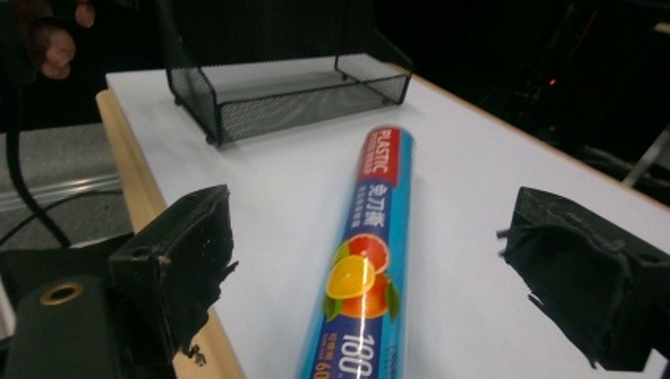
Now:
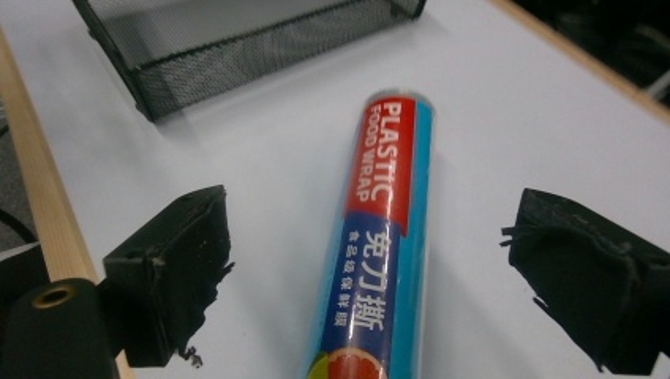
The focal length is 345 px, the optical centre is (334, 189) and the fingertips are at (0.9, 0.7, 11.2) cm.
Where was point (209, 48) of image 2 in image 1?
[263, 99]
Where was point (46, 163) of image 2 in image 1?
[142, 165]
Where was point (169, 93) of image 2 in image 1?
[230, 128]
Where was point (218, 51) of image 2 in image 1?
[268, 102]
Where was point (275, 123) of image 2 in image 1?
[302, 154]
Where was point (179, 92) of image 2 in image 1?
[236, 128]
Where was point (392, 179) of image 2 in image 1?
[387, 162]
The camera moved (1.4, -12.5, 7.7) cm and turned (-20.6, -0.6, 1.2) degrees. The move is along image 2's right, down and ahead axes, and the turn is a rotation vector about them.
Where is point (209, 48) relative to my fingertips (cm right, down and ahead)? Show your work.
In image 1: (263, 99)
Lens distortion: small
Without the rotation = (263, 99) rotated by (20.6, 0.6, -1.2) degrees = (250, -52)
Disparity in y = -52 - 48 = -100 px
Pixels from centre = -52 - 189 = -241 px
Depth = (focal length * move down - pixels from centre * move ahead) / disparity = (345 * (-12.5) - (-241) * 7.7) / (-100) = (-4312.5 - (-1855.7)) / (-100) = -2456.8 / (-100) = 24.6 cm
Right of the camera ~ -9.0 cm
Down from the camera ~ -10.1 cm
From the fingertips = (right, down, depth) - fingertips = (-9.0, -10.1, 24.6) - (0.9, 0.7, 11.2) = (-9.9, -10.8, 13.4) cm
Would closing now pinch that exact spot? no
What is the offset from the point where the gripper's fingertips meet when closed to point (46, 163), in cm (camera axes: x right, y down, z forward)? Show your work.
In image 1: (142, 165)
Lens distortion: small
Without the rotation = (142, 165) rotated by (20.6, 0.6, -1.2) degrees = (127, 36)
Disparity in y = 36 - 163 = -127 px
Pixels from centre = 36 - 189 = -153 px
Depth = (focal length * move down - pixels from centre * move ahead) / disparity = (345 * (-12.5) - (-153) * 7.7) / (-127) = (-4312.5 - (-1178.1)) / (-127) = -3134.4 / (-127) = 24.7 cm
Right of the camera ~ -20.9 cm
Down from the camera ~ -1.9 cm
From the fingertips = (right, down, depth) - fingertips = (-20.9, -1.9, 24.7) - (0.9, 0.7, 11.2) = (-21.8, -2.6, 13.5) cm
Would closing now pinch that exact spot? no
